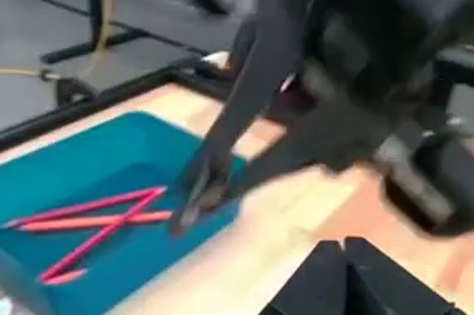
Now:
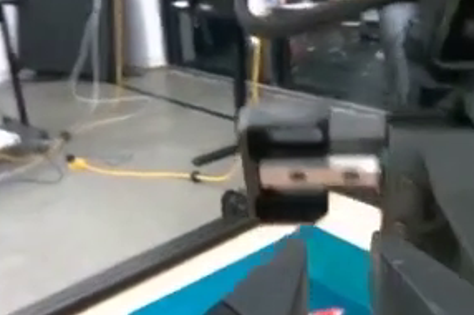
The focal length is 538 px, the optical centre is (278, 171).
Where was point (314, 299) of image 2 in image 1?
[139, 178]
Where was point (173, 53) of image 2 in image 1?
out of view
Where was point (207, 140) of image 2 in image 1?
[59, 36]
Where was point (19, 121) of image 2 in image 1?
out of view
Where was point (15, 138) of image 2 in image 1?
out of view
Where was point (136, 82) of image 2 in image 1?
out of view
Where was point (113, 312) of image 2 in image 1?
out of view
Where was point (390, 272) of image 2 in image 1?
on the gripper
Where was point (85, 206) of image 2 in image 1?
out of view
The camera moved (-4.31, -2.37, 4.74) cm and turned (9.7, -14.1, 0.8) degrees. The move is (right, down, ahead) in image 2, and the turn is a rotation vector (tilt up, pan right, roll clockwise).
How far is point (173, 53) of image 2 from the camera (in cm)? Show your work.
Same point in image 1: out of view, so can't triangulate
Estimated depth ≈ 543.6 cm
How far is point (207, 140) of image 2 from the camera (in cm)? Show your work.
Same point in image 1: (59, 36)
Lens distortion: small
Corrected for the turn = (59, 36) rotated by (-9.7, 14.1, -0.8) degrees = (205, 138)
Parallax in x = 205 - 207 = -2 px, too small to triangulate
Estimated depth ≈ 371.2 cm
